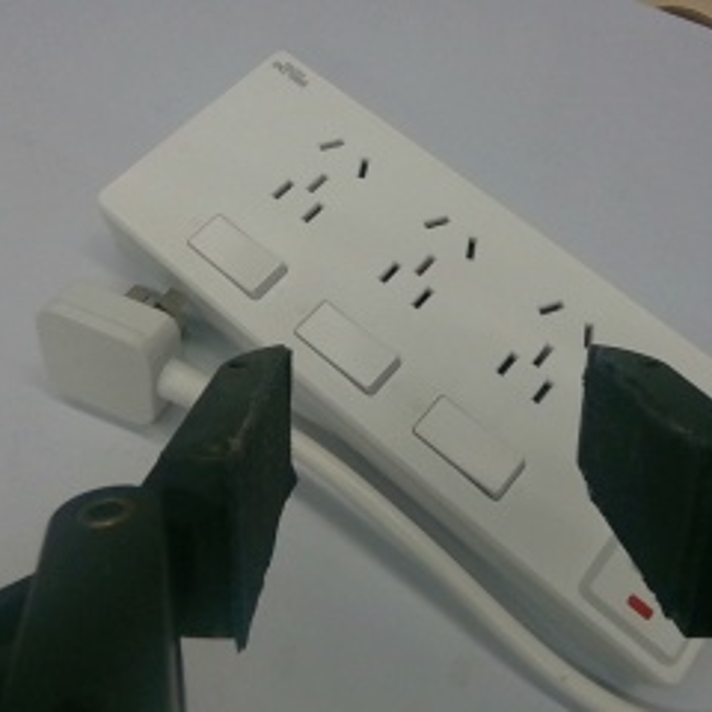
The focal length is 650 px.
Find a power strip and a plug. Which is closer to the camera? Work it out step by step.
Power strip: pixel (342, 253), depth ≈ 19.4 cm
Plug: pixel (111, 333), depth ≈ 16.9 cm
Compare the depths: 16.9 < 19.4
Answer: plug
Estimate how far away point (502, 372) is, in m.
0.18
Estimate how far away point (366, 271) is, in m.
0.19
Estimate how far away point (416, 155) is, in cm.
20.9
